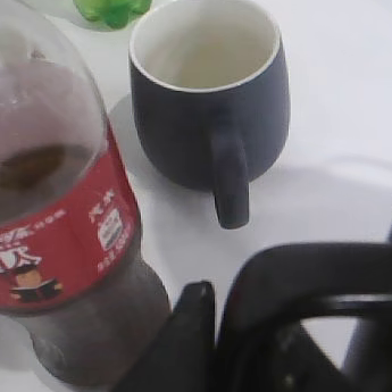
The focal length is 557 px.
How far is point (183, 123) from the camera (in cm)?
27.4
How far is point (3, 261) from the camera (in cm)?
14.8
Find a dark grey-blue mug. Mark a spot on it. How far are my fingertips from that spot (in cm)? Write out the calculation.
Where the fingertips would meet: pixel (228, 322), depth ≈ 12.0 cm
Dark grey-blue mug: pixel (213, 92), depth ≈ 25.7 cm
Ahead = object depth - fingertip depth = 25.7 - 12.0 = 13.7 cm
Right of the fingertips ≈ -0.5 cm
Down from the fingertips ≈ -7.0 cm
Total distance = √(ahead² + right² + down²) = √(13.7² + (-0.5)² + (-7.0)²) = 15.4 cm
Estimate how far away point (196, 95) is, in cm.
25.8
